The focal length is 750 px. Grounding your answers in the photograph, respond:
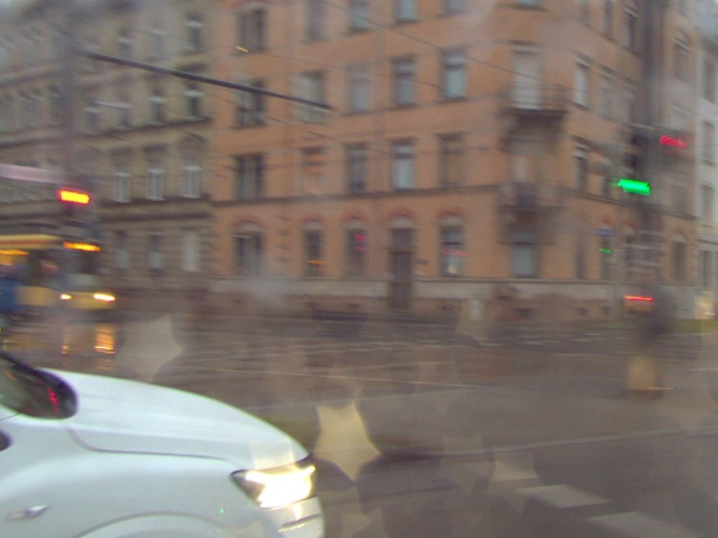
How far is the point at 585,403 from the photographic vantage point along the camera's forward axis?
26.7 ft

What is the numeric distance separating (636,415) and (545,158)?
2318 centimetres

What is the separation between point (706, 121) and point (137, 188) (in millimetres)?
32481

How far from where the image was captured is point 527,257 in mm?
29781

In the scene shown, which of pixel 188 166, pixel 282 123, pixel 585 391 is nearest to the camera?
pixel 585 391

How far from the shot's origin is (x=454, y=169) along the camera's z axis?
3046 cm

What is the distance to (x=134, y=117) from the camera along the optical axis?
135 feet

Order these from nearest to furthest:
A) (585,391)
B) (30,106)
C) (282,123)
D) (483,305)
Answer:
(585,391)
(483,305)
(282,123)
(30,106)

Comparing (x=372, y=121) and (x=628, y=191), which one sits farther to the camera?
(x=372, y=121)

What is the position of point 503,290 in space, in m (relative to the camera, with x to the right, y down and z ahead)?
(5.68, 0.81, 29.11)

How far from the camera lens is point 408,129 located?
31.3 meters

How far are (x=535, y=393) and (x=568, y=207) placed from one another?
23.0 meters

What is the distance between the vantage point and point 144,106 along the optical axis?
1599 inches

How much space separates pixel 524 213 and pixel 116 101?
18840 millimetres

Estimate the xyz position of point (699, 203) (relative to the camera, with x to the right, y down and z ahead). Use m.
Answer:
(19.60, -3.63, 41.97)

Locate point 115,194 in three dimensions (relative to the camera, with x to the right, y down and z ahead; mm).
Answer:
(-13250, -3878, 42069)

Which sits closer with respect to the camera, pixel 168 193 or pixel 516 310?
pixel 516 310

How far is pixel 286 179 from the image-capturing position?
34953mm

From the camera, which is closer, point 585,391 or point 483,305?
point 585,391

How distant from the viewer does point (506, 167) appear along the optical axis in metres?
29.2

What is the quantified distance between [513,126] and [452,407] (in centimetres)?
2319

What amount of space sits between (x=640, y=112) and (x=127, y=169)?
118 ft

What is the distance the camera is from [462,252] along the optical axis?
2973 centimetres
